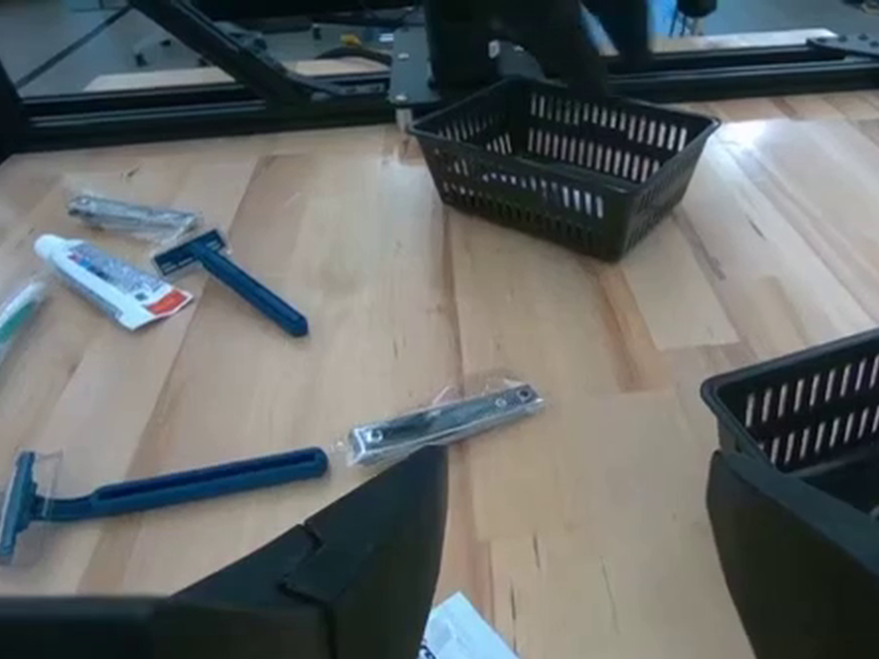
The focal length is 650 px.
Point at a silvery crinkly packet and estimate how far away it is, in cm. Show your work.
Position in the image: (441, 421)
Edges: (346, 450), (531, 385)
Apparent size = √((531 - 346)² + (450 - 385)²) = 196 px
Physical size ≈ 8.1 cm
Depth = focal length · physical size / apparent size = 650 · 8.1 / 196 = 26.9 cm
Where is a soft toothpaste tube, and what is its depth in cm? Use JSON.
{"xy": [100, 278], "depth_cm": 33.8}
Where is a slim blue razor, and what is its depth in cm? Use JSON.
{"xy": [161, 487], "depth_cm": 24.5}
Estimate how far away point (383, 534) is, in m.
0.074
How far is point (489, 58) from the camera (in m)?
0.505
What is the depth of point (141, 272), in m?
0.349
